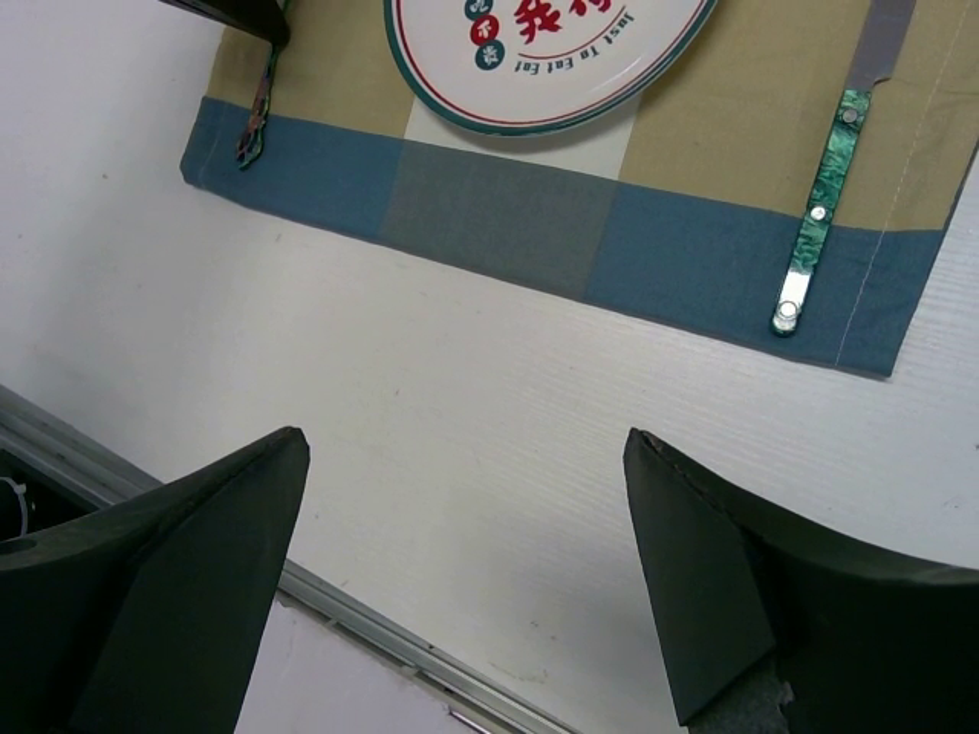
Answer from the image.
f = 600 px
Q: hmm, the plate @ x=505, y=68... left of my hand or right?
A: right
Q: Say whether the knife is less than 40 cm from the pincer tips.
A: yes
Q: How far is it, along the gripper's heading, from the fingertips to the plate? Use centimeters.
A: 27.3 cm
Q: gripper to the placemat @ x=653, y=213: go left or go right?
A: right
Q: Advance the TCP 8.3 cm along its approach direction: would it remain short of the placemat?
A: yes
